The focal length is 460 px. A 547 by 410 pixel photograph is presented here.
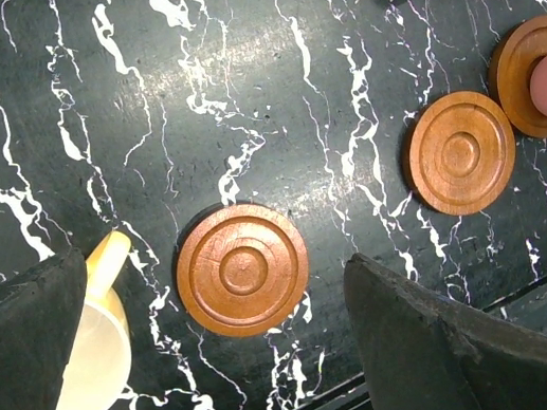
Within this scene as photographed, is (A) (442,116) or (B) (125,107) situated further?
(A) (442,116)

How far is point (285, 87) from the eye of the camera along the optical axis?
0.375m

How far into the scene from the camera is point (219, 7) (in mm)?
350

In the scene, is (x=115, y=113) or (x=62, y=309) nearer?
(x=62, y=309)

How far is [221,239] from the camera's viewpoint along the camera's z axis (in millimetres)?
361

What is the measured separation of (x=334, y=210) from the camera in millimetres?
402

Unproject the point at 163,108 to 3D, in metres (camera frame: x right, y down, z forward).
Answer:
(-0.085, -0.074, 0.344)

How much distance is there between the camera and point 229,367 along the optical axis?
0.386m

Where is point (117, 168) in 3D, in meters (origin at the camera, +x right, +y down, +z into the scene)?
(-0.119, -0.028, 0.338)

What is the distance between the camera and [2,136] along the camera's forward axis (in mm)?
308

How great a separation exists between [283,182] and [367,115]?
9.4 cm

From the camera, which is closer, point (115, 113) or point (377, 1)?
point (115, 113)

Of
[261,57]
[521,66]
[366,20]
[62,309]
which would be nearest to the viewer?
[62,309]

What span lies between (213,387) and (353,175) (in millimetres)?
216

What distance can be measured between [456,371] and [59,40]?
33.1cm

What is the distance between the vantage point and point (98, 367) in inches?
10.15

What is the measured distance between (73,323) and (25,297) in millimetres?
36

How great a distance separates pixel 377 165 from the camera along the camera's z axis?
41.0cm

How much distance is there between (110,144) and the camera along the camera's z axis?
13.15 inches

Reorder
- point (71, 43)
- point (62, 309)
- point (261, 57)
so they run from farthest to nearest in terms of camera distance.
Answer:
1. point (261, 57)
2. point (71, 43)
3. point (62, 309)

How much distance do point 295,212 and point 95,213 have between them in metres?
0.162

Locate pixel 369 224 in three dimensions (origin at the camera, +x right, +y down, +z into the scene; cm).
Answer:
(8.3, 1.7, 41.4)

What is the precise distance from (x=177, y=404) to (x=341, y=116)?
0.910 feet
